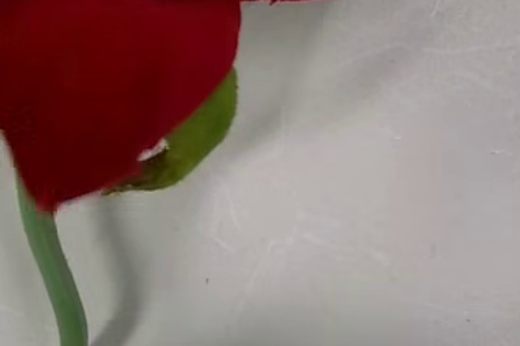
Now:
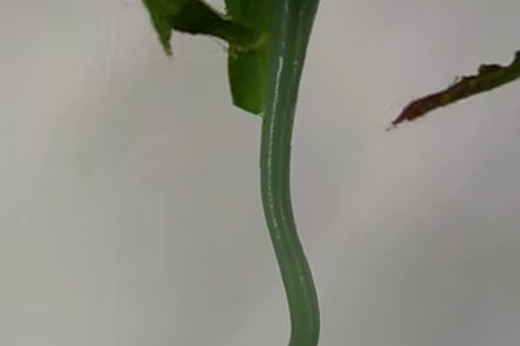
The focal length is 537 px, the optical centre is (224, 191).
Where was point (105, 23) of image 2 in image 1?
out of view
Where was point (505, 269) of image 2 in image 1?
out of view
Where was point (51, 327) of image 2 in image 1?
out of view
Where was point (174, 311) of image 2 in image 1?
out of view
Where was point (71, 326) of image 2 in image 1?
out of view
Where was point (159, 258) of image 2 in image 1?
out of view
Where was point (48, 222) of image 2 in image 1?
out of view
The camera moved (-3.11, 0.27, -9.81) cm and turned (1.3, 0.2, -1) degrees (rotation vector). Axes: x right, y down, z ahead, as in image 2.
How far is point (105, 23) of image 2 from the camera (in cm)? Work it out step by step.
Same point in image 1: out of view, so can't triangulate
Depth by eye: about 17.7 cm
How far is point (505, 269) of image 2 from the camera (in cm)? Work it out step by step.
Same point in image 1: out of view, so can't triangulate
Depth by eye: about 19.0 cm
